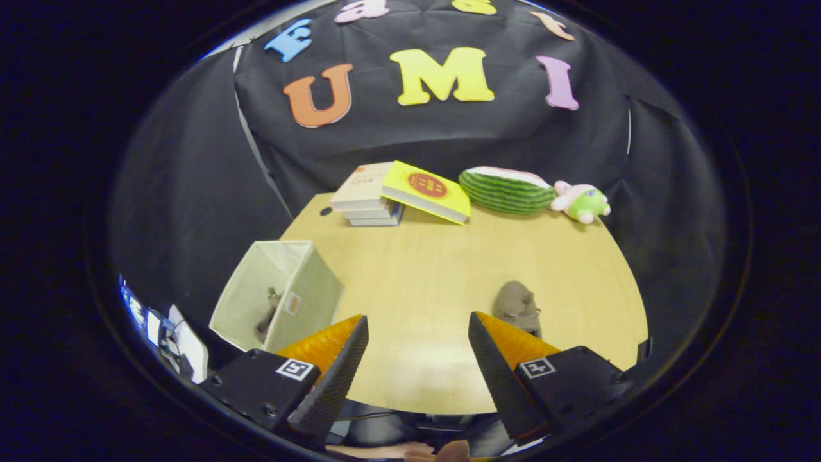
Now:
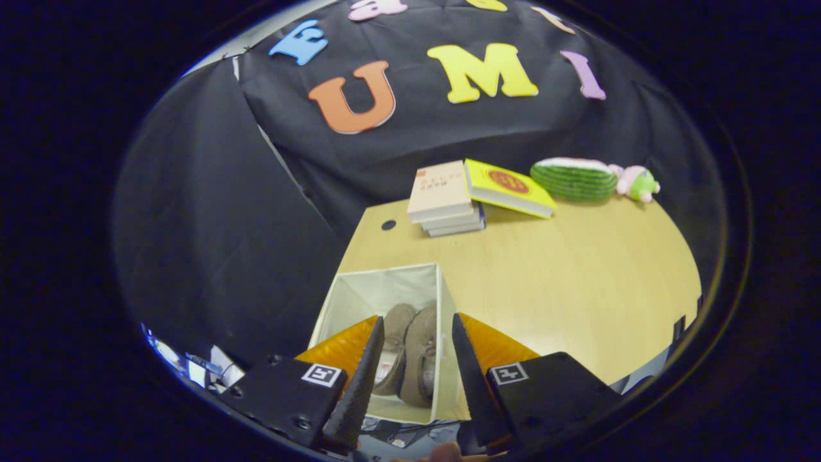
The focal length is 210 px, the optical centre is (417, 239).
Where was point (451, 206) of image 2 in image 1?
[364, 201]
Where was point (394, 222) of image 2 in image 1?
[330, 209]
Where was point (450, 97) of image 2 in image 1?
[400, 100]
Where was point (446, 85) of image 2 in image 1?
[399, 88]
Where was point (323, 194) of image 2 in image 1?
[284, 178]
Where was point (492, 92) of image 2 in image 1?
[444, 96]
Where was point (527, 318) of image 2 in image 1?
[397, 309]
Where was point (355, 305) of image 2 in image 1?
[268, 269]
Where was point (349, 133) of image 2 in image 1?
[309, 126]
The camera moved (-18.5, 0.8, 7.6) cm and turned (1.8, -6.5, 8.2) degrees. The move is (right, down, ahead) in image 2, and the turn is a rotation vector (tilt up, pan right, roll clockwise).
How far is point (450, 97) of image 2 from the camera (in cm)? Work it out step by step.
Same point in image 1: (400, 100)
Lens distortion: too large to triangulate
Depth by eye ~ 57.5 cm
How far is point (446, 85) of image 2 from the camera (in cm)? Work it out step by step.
Same point in image 1: (399, 88)
Lens distortion: too large to triangulate
Depth by eye ~ 54.0 cm
